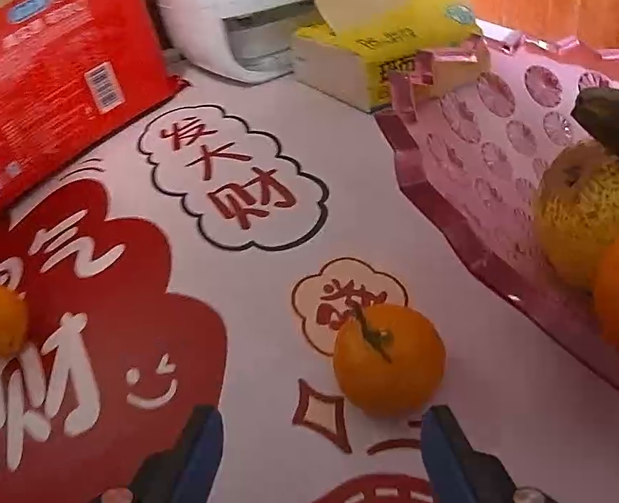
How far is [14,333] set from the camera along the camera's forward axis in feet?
0.600

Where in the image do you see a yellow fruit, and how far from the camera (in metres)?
(597, 210), 0.137 metres

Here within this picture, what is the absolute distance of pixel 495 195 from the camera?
0.194 meters

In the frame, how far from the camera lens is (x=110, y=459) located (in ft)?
0.490

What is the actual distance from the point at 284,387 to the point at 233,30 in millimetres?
294

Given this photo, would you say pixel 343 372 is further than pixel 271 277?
No

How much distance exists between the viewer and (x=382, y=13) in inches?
12.05

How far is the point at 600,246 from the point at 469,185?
64 mm

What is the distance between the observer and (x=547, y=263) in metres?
0.170

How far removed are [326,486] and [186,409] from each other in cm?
6.5

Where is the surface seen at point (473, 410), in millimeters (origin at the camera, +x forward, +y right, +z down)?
(147, 62, 59)

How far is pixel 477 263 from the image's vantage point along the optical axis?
0.106 m

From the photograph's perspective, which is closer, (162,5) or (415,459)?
(415,459)

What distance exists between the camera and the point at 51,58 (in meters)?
0.276

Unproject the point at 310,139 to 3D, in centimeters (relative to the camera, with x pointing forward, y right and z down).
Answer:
(29.4, 0.1, -7.8)

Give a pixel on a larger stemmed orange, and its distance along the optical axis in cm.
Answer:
(388, 359), 13.0 cm

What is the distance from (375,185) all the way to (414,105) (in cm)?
7.3

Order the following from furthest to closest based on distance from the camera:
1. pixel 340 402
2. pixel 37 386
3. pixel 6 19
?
pixel 6 19, pixel 37 386, pixel 340 402

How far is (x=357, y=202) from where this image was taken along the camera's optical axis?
23.9 centimetres

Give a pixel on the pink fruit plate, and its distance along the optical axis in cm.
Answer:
(469, 147), 20.2 cm
